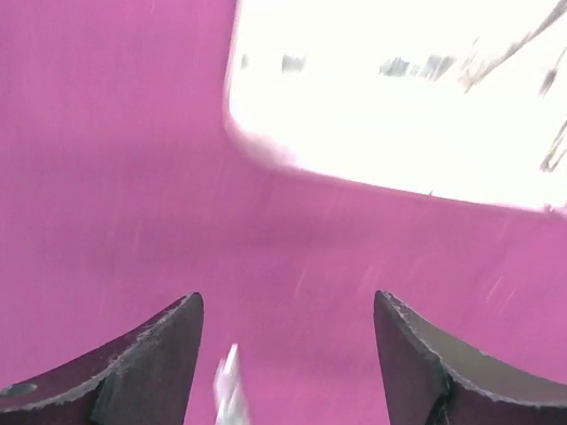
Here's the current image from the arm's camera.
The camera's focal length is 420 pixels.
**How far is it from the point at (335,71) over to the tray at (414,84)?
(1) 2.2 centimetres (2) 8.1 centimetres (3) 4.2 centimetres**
3

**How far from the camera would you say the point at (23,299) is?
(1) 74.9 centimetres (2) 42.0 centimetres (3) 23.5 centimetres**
3

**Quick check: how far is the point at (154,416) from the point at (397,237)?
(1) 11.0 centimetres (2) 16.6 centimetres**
2

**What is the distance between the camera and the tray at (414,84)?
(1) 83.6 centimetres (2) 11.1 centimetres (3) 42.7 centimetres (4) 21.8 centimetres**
4

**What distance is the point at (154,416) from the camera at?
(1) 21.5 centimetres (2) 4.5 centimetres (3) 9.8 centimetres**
3

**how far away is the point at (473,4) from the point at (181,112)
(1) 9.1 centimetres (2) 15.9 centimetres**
2

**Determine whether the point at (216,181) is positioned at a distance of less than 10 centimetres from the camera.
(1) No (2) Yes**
1

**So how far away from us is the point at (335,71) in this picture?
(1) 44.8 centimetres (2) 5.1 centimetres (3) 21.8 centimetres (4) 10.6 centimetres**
3

